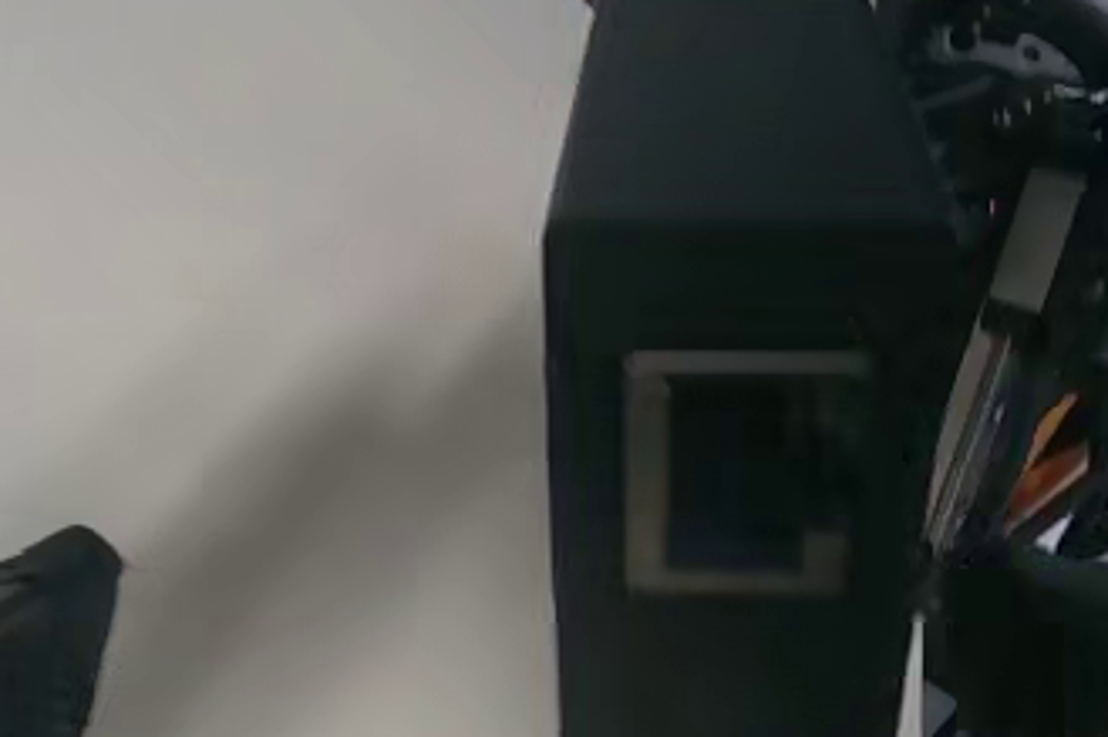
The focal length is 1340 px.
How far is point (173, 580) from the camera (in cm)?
20.7
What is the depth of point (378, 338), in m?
0.29
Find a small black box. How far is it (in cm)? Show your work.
Pixel: (749, 240)
Endpoints: (554, 489), (924, 489)
Size in pixels = 924 - 554 = 370 px
Actual size ≈ 2.2 cm
Depth = focal length * actual size / size in pixels = 1340 * 2.2 / 370 = 8.0 cm
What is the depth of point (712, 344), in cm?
7.6
